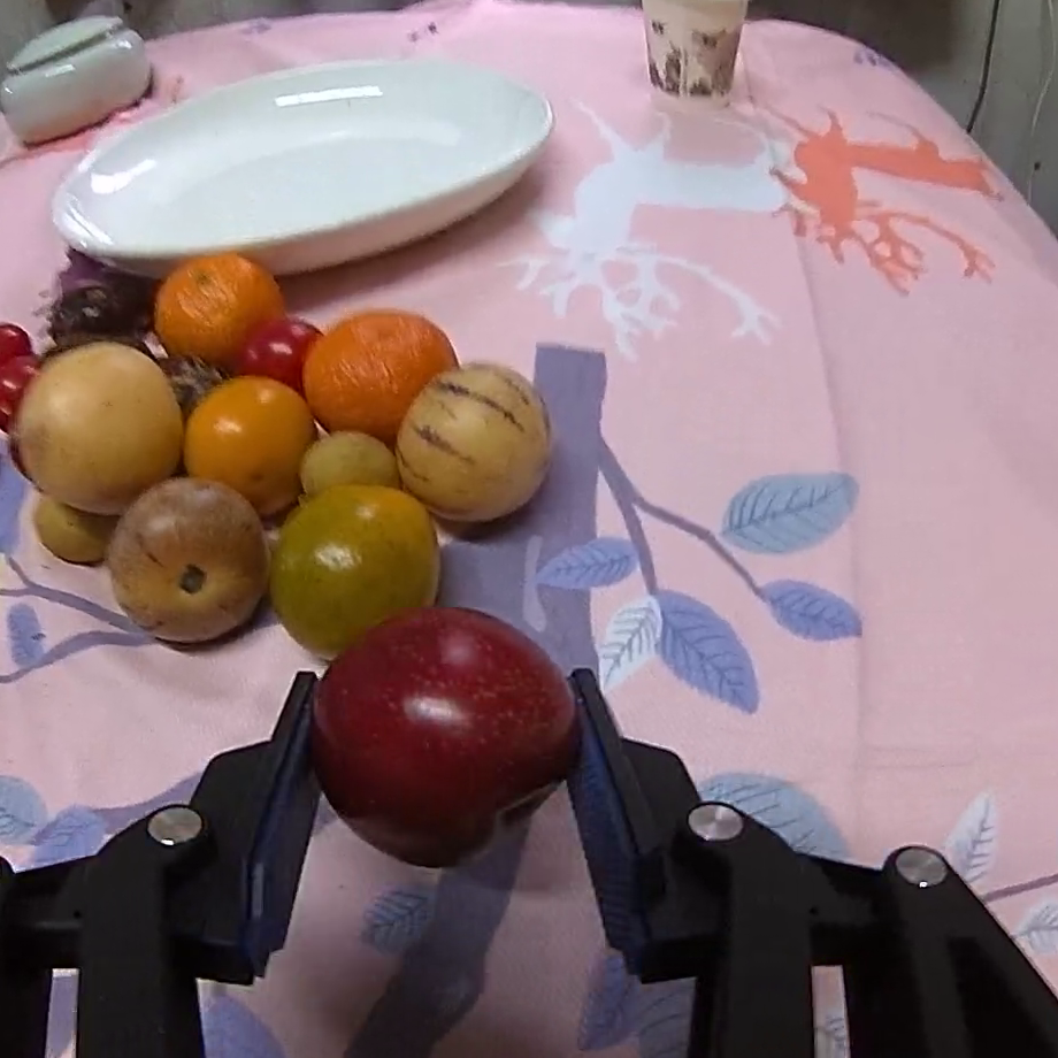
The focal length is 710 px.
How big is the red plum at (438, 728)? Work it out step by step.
Actual size ≈ 3.4 cm
Edge pixels: (364, 635), (510, 820)
Size in pixels = √((510 − 364)² + (820 − 635)²) = 236 px
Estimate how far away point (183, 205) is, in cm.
33.0
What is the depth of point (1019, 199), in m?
0.30
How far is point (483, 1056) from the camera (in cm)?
10.8
